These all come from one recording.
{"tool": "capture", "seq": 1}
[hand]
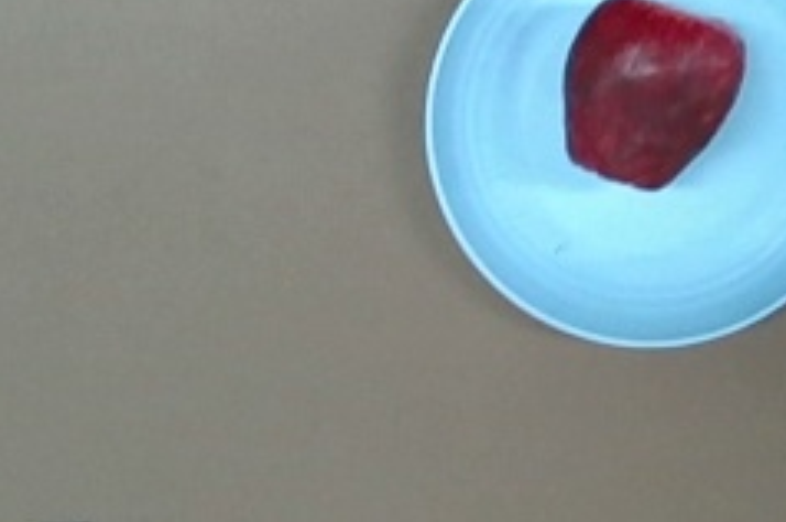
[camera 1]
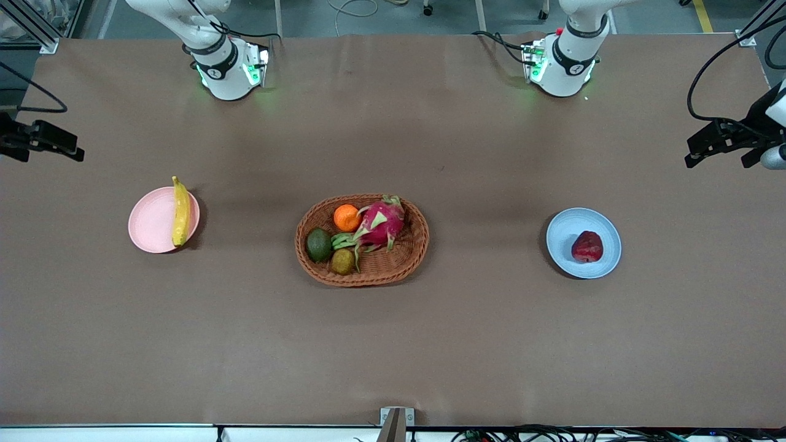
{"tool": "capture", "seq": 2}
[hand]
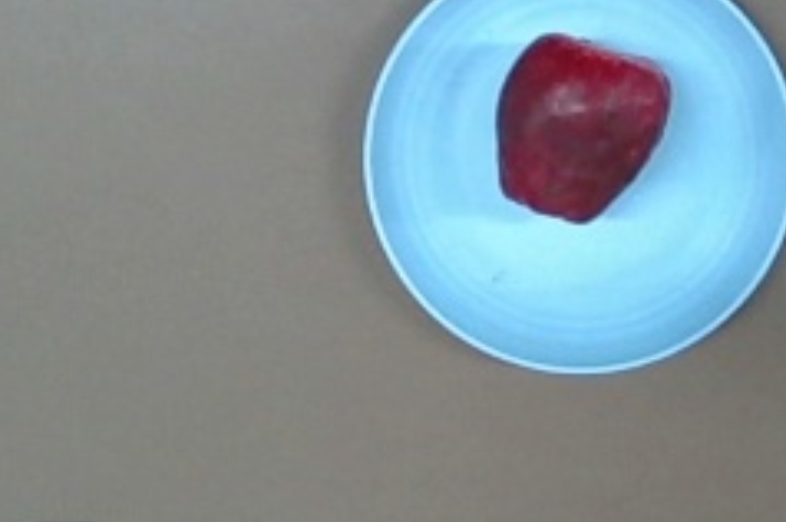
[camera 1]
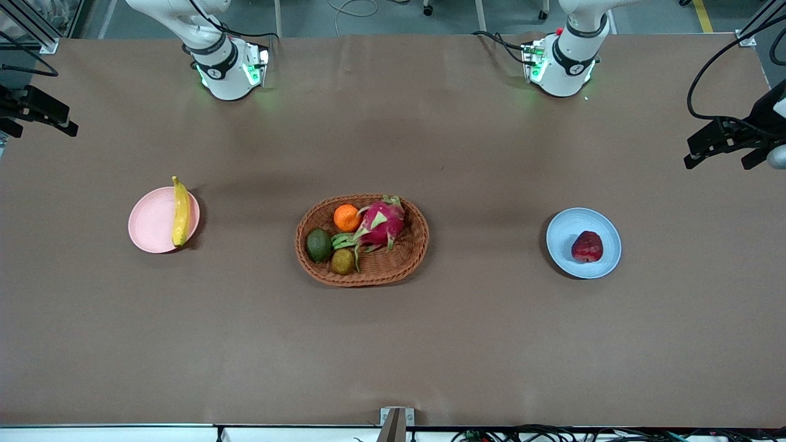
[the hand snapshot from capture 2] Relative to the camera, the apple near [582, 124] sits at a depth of 54.0 centimeters.
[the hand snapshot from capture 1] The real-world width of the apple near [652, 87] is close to 6.9 centimeters.
